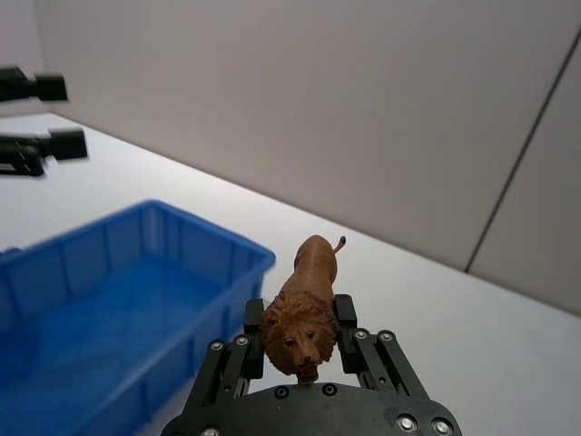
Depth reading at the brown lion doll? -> Around 14.6 cm
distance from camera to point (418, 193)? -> Around 51.4 cm
